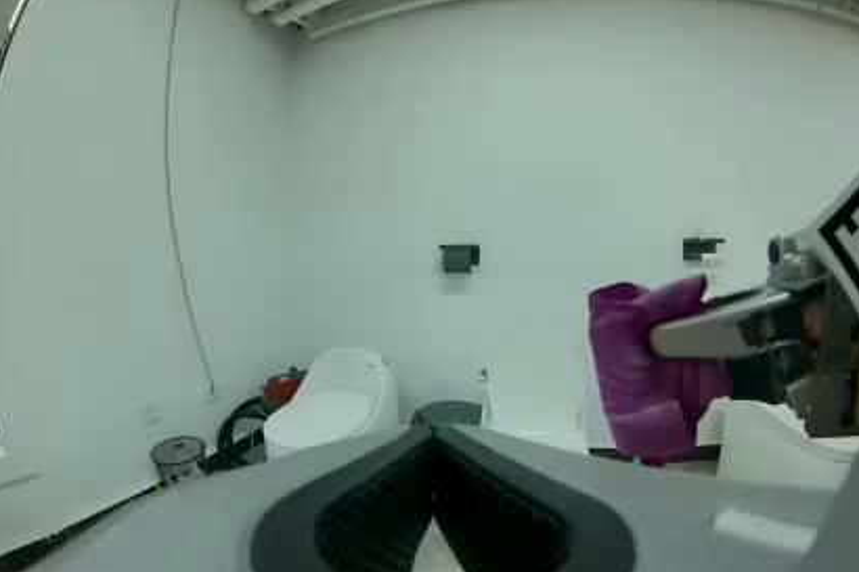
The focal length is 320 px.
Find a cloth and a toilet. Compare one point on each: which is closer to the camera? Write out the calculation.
Cloth: at (656, 399), depth ≈ 20.1 cm
Toilet: at (350, 397), depth ≈ 128.3 cm
Depths: 20.1 < 128.3
Closer to the camera: cloth
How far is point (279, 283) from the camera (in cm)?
182.2
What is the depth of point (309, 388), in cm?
133.3
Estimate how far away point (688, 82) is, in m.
1.162
